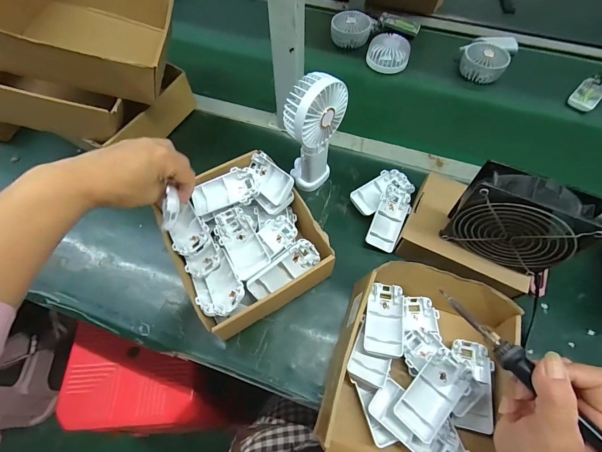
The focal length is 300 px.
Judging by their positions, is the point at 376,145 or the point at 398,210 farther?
the point at 376,145

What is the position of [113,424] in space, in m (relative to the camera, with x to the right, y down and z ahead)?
(-0.360, 0.381, 0.584)

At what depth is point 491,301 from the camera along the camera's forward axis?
370 millimetres

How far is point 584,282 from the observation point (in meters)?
0.42

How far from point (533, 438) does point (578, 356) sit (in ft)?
0.76

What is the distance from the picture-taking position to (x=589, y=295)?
42.0 cm

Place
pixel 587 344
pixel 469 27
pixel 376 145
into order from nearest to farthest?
pixel 587 344 → pixel 376 145 → pixel 469 27

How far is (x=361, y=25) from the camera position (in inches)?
26.71

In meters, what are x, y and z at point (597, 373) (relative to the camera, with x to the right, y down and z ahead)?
(0.224, 0.111, 0.230)

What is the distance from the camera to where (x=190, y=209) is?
1.415 ft

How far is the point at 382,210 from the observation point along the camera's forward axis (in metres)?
0.46

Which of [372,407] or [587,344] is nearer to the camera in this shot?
[372,407]

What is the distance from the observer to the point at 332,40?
713 mm

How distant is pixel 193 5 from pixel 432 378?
1.12 m

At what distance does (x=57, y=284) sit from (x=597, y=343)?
0.73 m

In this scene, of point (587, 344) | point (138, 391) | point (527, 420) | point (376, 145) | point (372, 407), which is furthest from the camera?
point (138, 391)

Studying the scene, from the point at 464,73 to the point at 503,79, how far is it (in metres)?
0.09

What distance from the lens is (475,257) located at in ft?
1.30

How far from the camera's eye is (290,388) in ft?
1.22

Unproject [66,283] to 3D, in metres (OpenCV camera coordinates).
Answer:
(-0.333, 0.082, 0.432)

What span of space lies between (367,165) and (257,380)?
1.223 feet

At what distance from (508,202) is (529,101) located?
1.602ft

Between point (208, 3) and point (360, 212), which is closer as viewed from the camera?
point (360, 212)
